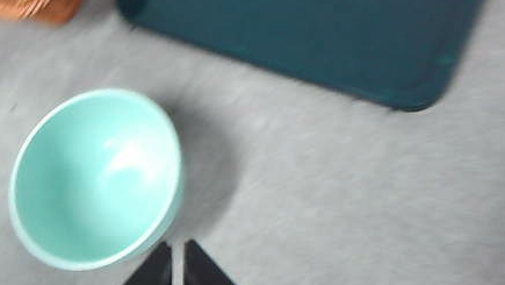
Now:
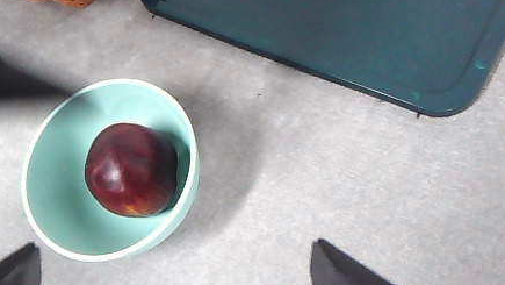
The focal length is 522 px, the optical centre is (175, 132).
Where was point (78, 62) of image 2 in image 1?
[60, 76]
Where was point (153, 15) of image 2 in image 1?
[133, 27]
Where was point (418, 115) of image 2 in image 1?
[390, 111]
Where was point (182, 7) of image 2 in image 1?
[160, 18]
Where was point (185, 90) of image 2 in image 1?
[166, 98]
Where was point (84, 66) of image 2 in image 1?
[66, 81]
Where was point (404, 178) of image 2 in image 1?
[382, 172]
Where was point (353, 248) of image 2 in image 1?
[336, 243]
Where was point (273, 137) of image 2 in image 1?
[254, 140]
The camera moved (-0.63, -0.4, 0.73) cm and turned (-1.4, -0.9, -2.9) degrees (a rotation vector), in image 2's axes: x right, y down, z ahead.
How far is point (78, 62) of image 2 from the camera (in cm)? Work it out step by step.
Match in image 1: (60, 76)
Lens distortion: small
Corrected for the turn = (60, 76) rotated by (1.4, 0.9, 2.9) degrees = (72, 58)
Shift in x = 72 - 78 = -6 px, too small to triangulate
Depth by eye: about 43.7 cm
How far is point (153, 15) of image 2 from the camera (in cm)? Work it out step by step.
Match in image 1: (133, 27)
Lens distortion: small
Corrected for the turn = (133, 27) rotated by (1.4, 0.9, 2.9) degrees = (147, 12)
Shift in x = 147 - 153 = -6 px, too small to triangulate
Depth by eye: about 42.9 cm
